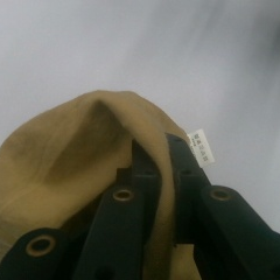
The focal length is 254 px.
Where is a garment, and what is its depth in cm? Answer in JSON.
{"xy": [75, 158], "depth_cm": 10.6}
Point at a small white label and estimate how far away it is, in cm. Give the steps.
Position in the image: (202, 146)
Endpoints: (194, 132), (207, 163)
Size in pixels = sqrt((207 - 194)^2 + (163 - 132)^2) = 34 px
Real size ≈ 3.5 cm
Distance from the camera = focal length * real size / size in pixels = 254 * 3.5 / 34 = 26.1 cm
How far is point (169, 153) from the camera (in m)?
0.093
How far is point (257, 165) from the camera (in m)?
0.257
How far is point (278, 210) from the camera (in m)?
0.241
